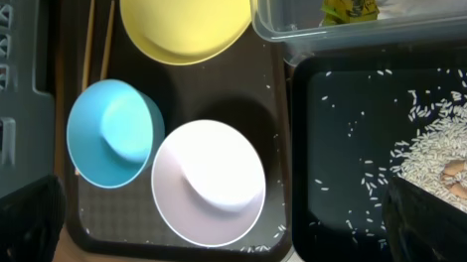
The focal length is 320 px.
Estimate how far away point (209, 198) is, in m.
0.352
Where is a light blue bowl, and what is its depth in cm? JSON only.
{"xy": [115, 131], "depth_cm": 40.7}
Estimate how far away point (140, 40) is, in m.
0.395
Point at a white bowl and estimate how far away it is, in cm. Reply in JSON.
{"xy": [208, 172], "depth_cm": 35.5}
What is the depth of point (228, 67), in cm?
36.3
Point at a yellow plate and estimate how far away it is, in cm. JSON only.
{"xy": [186, 15], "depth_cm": 38.6}
